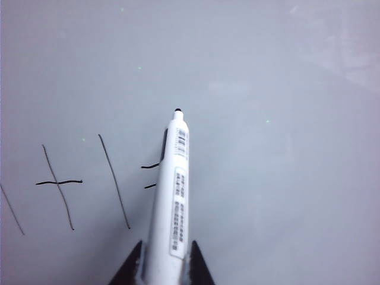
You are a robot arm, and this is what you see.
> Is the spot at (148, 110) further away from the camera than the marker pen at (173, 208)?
yes
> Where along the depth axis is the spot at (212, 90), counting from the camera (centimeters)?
21cm
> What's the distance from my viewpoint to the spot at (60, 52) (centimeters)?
23cm
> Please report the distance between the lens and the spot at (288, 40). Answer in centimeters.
18cm
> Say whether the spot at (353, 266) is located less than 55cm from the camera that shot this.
yes
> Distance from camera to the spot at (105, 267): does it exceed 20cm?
yes
